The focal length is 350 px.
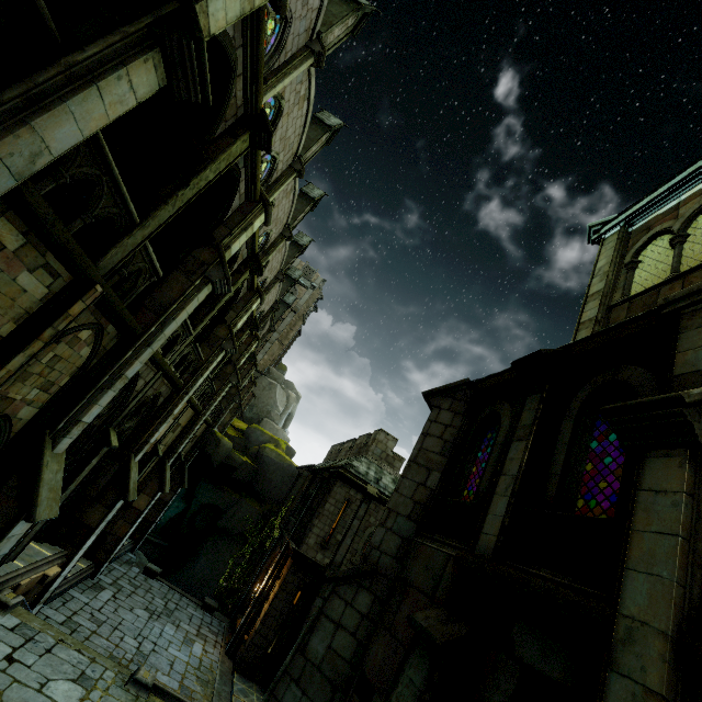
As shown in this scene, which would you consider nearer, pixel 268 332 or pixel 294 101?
pixel 294 101

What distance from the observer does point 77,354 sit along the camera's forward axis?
750 centimetres

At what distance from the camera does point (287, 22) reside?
12.3 m

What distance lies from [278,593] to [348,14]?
26.3 metres

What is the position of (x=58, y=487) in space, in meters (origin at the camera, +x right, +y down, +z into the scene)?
(-6.62, 3.09, 7.95)

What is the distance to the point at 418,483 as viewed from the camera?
715 centimetres

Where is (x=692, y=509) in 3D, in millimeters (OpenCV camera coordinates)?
(2620, 1215, 2691)

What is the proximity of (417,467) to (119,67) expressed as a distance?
7.84 m

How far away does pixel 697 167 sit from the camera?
730 centimetres

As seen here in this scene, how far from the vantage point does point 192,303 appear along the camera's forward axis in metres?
9.69

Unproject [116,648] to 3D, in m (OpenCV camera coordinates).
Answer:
(-8.60, 10.93, 12.88)

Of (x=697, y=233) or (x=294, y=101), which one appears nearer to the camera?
(x=697, y=233)

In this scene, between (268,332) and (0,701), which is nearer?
(0,701)

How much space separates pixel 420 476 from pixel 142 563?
2224cm

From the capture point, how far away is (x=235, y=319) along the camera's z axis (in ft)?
51.7

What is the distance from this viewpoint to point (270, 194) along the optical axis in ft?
61.2

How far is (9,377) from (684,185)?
1355cm

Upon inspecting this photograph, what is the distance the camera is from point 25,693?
6648 millimetres

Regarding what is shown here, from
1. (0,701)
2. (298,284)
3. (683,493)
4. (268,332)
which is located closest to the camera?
(683,493)

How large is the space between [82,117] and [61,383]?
5783mm

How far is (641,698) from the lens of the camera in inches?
90.0

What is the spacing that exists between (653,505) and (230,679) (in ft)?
63.7

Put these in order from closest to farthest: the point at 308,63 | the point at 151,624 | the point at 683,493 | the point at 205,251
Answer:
the point at 683,493 → the point at 205,251 → the point at 308,63 → the point at 151,624
